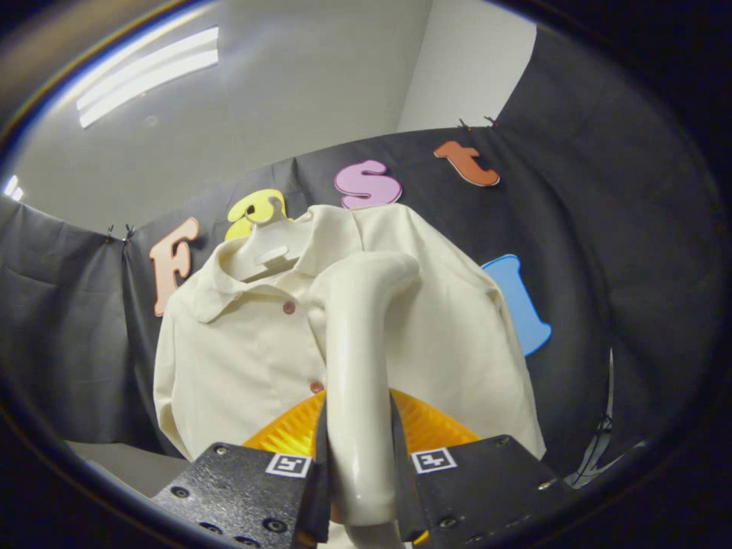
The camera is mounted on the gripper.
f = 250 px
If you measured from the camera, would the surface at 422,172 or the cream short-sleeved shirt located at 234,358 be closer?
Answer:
the cream short-sleeved shirt located at 234,358
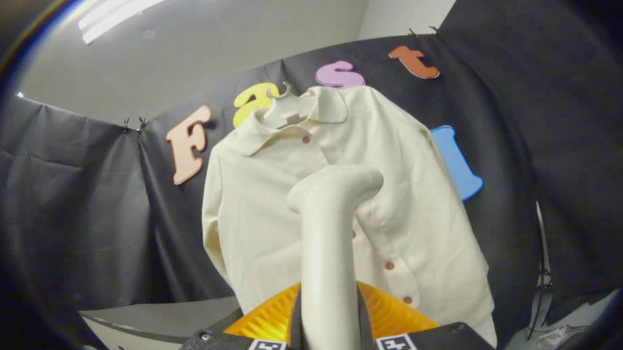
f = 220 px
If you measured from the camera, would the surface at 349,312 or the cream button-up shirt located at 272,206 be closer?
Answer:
the surface at 349,312
